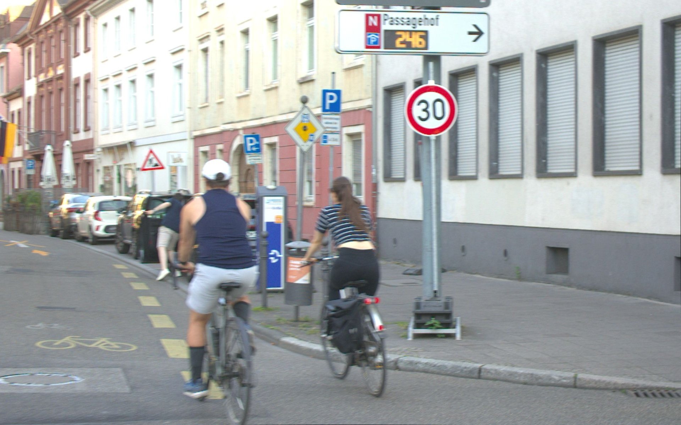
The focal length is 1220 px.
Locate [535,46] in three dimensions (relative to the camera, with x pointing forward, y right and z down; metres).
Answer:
(20.02, 3.26, -2.66)

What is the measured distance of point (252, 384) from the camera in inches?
292

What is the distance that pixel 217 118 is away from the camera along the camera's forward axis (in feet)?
139

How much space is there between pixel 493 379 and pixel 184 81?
36.7 metres

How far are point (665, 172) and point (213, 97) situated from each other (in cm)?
2807

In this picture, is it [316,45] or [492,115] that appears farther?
[316,45]

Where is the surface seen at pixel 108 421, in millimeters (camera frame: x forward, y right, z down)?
(8051, -1520, 1405)

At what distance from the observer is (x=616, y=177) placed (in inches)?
692

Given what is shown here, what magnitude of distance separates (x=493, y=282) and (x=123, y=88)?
124 feet

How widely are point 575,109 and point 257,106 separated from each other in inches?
744

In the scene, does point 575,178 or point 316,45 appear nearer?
point 575,178

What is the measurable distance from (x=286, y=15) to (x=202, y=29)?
1020cm

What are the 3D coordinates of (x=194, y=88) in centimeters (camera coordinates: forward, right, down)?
(4605, -544, -453)

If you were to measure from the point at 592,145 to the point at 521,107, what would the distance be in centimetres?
292

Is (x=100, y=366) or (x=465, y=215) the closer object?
(x=100, y=366)

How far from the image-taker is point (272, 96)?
35576 millimetres

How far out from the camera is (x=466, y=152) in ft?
75.6

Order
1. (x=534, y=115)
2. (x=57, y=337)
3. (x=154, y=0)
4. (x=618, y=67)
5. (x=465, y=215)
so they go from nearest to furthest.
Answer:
(x=57, y=337) → (x=618, y=67) → (x=534, y=115) → (x=465, y=215) → (x=154, y=0)

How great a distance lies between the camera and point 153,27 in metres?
50.3

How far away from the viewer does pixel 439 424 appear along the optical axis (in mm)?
8143

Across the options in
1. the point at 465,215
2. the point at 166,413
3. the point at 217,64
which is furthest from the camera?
the point at 217,64

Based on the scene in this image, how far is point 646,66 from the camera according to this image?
17.1 meters

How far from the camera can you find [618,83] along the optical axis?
1777cm
